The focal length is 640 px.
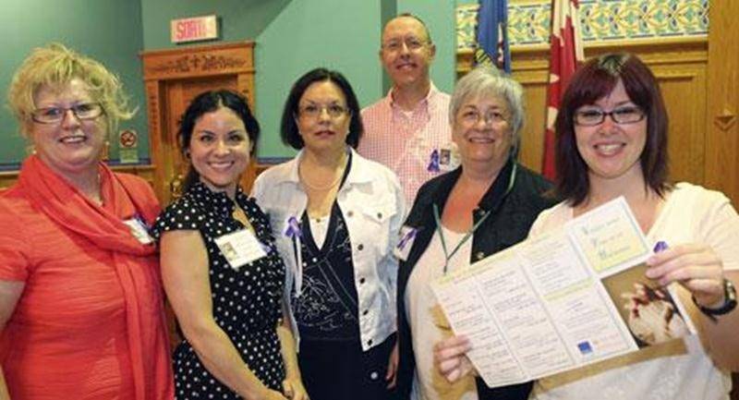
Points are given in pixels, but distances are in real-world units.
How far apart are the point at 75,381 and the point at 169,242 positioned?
0.42 m

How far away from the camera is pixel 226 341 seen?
179 centimetres

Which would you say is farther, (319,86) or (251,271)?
(319,86)

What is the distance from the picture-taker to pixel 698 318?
1.21 metres

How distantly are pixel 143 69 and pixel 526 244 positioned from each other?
19.8 feet

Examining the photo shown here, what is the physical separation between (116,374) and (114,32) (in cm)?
573

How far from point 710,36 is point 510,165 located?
103 inches

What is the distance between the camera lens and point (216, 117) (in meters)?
1.93

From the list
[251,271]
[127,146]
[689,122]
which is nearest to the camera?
[251,271]

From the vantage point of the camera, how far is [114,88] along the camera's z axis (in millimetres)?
1794

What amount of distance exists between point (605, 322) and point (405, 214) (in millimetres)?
1281

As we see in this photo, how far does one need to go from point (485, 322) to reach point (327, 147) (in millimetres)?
1165

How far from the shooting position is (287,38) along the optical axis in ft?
18.3

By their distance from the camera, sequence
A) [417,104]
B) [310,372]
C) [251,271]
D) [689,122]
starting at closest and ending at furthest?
[251,271] → [310,372] → [417,104] → [689,122]

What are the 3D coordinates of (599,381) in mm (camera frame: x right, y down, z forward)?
(500, 395, 1398)

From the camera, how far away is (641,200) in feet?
4.71

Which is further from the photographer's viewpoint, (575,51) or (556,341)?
(575,51)

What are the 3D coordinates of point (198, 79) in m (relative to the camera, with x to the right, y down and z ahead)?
(-1.67, -1.17, 6.28)

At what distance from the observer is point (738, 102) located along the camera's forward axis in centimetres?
388

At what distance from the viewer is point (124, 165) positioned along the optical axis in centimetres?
649

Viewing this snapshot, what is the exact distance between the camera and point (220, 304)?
5.96 feet

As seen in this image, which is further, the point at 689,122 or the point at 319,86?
the point at 689,122

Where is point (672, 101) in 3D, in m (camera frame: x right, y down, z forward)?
(1.93, -0.63, 4.09)
